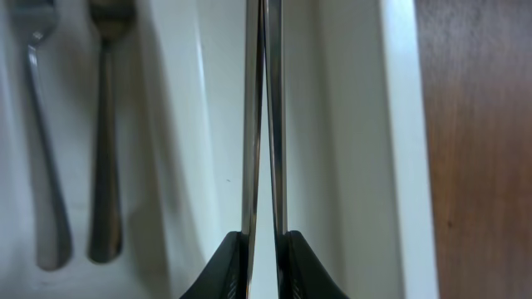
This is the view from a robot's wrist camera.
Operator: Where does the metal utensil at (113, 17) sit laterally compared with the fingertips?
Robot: Left by 7.9 centimetres.
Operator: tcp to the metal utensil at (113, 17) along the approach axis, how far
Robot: 8.4 centimetres.
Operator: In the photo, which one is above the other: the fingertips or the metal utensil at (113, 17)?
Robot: The metal utensil at (113, 17).
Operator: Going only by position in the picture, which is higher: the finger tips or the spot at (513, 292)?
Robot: The finger tips.
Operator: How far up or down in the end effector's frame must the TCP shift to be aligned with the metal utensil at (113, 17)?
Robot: Up by 7.3 centimetres.
